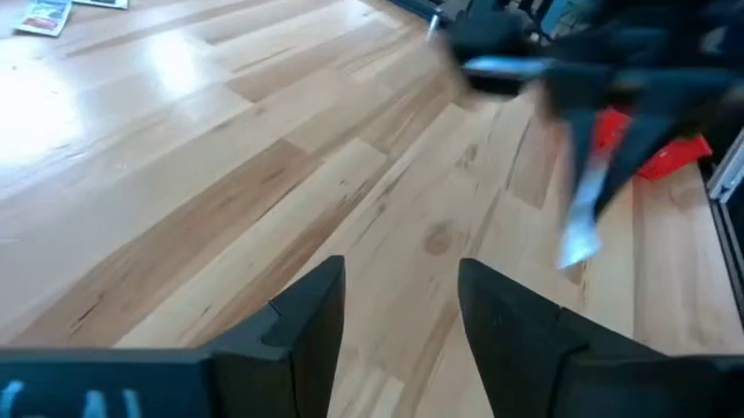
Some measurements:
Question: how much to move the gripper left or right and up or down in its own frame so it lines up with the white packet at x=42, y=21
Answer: Left 0.30 m, then up 0.10 m.

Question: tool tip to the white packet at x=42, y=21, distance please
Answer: 0.42 m.

